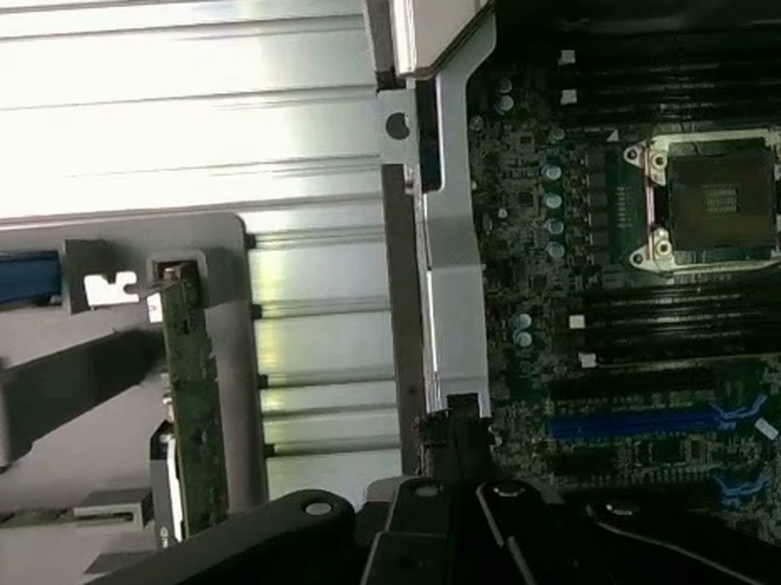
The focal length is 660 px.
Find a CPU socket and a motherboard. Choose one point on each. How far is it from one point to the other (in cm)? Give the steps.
CPU socket: pixel (718, 186), depth: about 35.3 cm
Motherboard: pixel (714, 224), depth: about 35.4 cm
Difference across the image: about 2.1 cm
Depth difference = 35.4 - 35.3 = 0.1 cm
Straight-line distance = sqrt(difference across the image^2 + depth difference^2) = sqrt(2.1^2 + 0.1^2) = 2.1 cm
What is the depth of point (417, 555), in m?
0.086
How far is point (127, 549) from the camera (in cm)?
36.5
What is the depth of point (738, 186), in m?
0.354
